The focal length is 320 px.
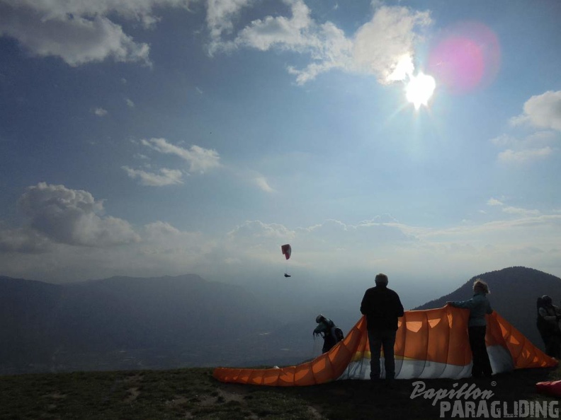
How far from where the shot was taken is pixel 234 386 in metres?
12.1

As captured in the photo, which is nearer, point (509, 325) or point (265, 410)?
point (265, 410)

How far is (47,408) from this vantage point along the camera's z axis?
10539mm

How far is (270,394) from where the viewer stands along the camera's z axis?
1073 cm

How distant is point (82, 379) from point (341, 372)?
11407 mm

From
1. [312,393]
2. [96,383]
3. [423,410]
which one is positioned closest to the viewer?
[423,410]

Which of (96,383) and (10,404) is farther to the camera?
(96,383)

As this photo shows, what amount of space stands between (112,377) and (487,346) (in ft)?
50.2

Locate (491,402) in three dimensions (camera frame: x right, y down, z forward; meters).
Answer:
(5.53, 5.05, 8.44)

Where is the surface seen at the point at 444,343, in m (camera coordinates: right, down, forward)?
(5.71, 4.67, 11.23)

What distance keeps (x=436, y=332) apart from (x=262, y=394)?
646 centimetres

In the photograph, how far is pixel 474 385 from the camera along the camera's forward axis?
32.3ft

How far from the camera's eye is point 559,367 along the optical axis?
1173 cm

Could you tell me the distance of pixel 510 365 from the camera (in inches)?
450

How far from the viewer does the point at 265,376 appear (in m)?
12.1

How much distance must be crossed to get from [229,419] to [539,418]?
7.42 m

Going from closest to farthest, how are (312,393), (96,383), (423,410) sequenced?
(423,410)
(312,393)
(96,383)

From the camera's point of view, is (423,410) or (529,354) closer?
(423,410)

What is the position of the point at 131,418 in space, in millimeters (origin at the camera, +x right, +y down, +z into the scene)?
(-4246, 5940, 9180)

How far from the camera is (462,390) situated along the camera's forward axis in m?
9.45

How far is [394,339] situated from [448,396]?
2125 millimetres

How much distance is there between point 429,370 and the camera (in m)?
11.1

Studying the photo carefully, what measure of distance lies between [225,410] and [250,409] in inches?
28.5
